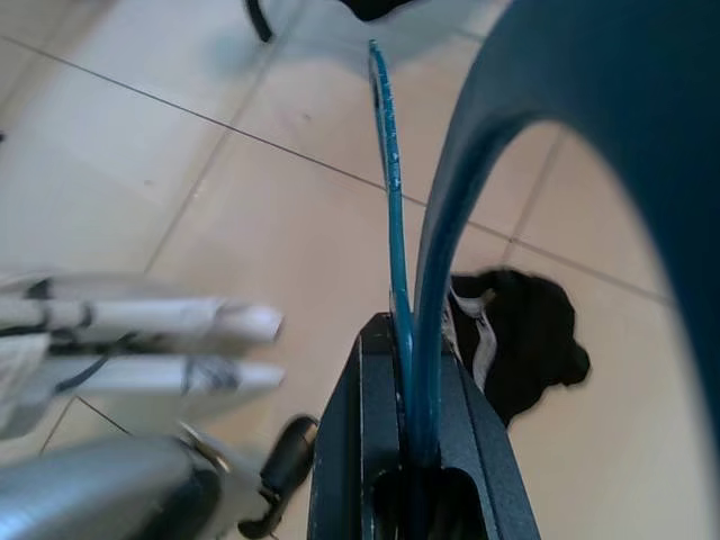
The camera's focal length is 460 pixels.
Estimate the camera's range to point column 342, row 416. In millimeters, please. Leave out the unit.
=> 75
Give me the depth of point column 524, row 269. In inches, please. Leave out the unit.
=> 26.9
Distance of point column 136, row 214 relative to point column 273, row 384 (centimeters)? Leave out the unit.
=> 46.7
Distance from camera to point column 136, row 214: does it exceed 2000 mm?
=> No
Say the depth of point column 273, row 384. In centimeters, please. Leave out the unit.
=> 73.9
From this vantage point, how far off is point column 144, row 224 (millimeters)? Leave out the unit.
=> 906
